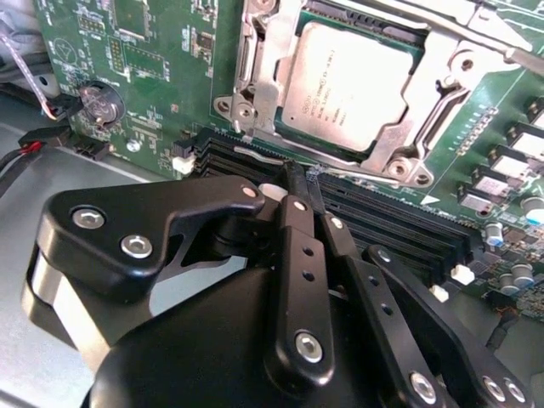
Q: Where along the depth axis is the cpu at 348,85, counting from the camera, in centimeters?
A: 12.1 cm
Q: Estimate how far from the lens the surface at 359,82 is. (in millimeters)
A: 119 mm
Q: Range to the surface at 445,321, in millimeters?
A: 94 mm
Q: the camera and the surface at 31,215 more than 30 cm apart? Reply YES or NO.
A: NO
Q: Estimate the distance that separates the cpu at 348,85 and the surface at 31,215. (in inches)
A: 6.6 in
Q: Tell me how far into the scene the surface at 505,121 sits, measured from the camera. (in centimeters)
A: 11.9 cm
